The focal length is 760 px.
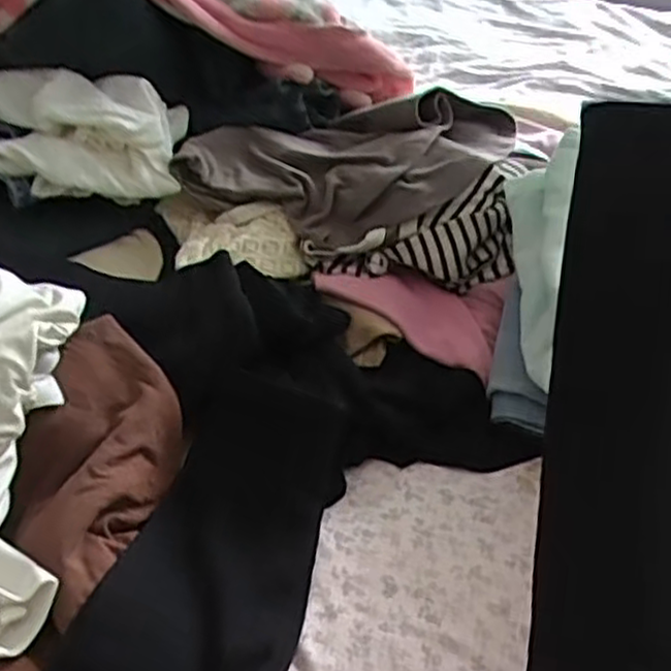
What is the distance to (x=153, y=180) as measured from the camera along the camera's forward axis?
30.54 inches

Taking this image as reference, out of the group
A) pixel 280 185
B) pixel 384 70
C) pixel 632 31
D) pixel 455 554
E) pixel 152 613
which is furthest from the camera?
pixel 632 31

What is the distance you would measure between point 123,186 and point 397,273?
287 millimetres

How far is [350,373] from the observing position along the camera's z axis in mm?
656

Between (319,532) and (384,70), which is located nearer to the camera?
(319,532)

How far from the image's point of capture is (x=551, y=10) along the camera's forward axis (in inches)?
62.76

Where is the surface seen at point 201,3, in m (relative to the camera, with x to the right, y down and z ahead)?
(-0.146, -0.363, 0.831)

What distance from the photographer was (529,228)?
0.690 m

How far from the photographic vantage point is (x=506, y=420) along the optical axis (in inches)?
25.78

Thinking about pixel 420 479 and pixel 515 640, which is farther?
pixel 420 479

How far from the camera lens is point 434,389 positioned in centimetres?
67.7

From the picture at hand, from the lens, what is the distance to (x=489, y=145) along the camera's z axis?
79.0 centimetres

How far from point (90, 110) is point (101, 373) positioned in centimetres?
30.6

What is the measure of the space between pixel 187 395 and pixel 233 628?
184mm

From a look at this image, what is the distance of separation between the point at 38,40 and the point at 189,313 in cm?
37.4

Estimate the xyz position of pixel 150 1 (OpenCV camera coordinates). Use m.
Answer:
(-0.200, -0.360, 0.820)

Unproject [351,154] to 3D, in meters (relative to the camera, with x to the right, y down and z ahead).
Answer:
(0.017, -0.190, 0.798)

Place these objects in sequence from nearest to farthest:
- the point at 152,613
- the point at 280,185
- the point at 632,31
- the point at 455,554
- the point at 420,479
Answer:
the point at 152,613, the point at 455,554, the point at 420,479, the point at 280,185, the point at 632,31

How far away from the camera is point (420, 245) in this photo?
74.2 cm

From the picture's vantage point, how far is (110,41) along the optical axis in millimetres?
820

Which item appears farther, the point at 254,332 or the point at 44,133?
the point at 44,133

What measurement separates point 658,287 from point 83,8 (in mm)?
618

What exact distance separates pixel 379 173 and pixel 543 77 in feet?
2.229
